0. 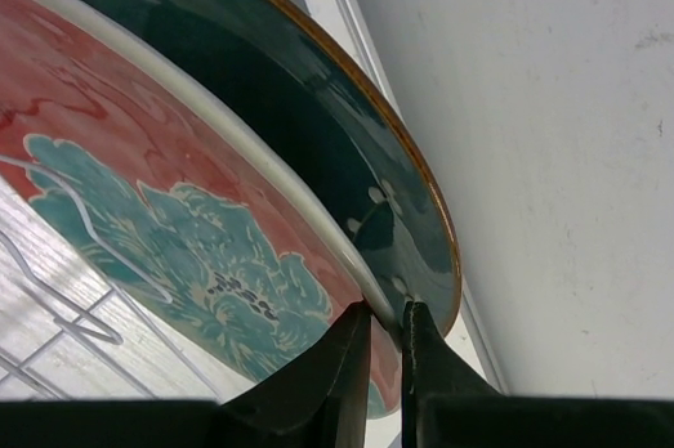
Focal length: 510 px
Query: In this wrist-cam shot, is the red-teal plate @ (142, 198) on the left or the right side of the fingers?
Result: Left
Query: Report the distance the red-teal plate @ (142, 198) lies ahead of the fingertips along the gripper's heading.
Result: Roughly 67mm
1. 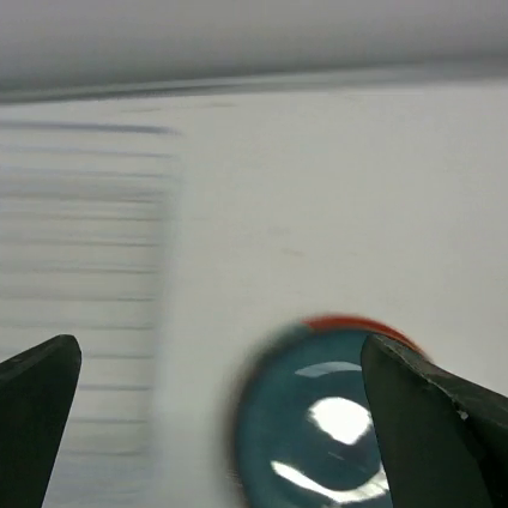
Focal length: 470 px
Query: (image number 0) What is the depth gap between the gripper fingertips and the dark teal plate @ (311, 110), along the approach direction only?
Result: Roughly 30mm
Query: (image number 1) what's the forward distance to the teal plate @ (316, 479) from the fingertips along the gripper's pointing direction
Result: Roughly 54mm
